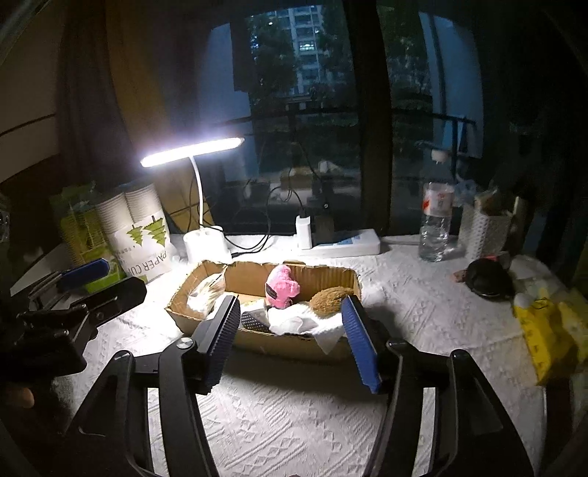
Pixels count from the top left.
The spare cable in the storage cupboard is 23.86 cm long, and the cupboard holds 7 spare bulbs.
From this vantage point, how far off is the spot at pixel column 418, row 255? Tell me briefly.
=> 43.5 cm or so.
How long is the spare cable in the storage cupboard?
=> The spare cable is 23.86 cm long.
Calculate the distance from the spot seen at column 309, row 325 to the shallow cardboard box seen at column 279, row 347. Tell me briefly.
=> Roughly 5.9 cm.
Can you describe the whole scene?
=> A white table stands in front of a dark window, with a lit desk lamp shining over an open box of soft toys and other items. Paper cups, a bottle and a white basket sit around the table, and a yellow bag is at the right. Black robotic gripper parts reach in from the bottom and the left side.
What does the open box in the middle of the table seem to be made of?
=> Brown cardboard
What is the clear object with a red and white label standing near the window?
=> It is a plastic bottle.
